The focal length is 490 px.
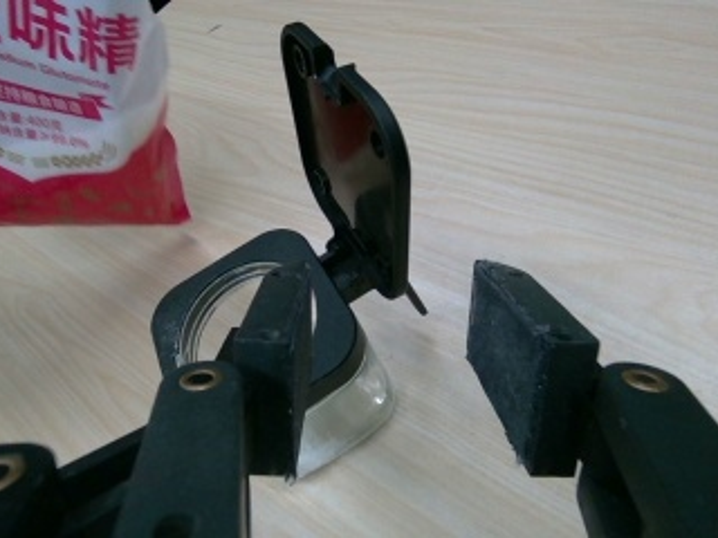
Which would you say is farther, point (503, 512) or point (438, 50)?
point (438, 50)

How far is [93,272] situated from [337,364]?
0.254 meters

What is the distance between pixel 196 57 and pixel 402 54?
21.2cm

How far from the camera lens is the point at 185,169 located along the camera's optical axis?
14.91 inches

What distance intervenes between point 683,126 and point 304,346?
11.63 inches

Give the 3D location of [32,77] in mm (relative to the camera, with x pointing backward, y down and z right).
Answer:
(-198, -80, -135)

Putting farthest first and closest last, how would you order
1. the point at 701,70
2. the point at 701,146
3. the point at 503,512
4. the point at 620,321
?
the point at 701,70 → the point at 701,146 → the point at 620,321 → the point at 503,512

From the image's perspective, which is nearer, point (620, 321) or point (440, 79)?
point (620, 321)

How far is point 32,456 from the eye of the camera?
57 millimetres

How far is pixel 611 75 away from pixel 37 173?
0.339m

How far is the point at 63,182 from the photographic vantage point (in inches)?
9.11

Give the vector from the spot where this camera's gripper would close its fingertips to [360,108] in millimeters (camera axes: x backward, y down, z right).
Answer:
(-8, -46, -6)

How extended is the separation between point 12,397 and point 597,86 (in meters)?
0.423

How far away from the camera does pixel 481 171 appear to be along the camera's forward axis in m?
0.302

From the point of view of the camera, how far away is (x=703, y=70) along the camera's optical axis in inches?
11.90

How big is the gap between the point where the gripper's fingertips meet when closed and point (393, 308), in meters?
0.154

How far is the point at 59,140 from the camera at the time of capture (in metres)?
0.216

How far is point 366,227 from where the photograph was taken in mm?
158

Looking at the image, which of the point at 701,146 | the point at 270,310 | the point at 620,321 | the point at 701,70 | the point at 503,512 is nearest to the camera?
the point at 270,310

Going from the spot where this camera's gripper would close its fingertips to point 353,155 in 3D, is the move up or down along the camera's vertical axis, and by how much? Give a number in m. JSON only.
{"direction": "up", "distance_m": 0.039}

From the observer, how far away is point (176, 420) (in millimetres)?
60

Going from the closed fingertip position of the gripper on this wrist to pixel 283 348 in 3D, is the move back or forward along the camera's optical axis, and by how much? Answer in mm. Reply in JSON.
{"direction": "back", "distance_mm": 41}

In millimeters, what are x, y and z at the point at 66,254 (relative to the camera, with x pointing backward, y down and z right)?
(-360, -11, -220)

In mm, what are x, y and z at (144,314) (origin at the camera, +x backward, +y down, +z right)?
(-308, 29, -137)

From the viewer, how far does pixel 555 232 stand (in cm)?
26.6

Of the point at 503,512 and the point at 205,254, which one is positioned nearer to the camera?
the point at 503,512

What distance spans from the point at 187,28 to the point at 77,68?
1.171 ft
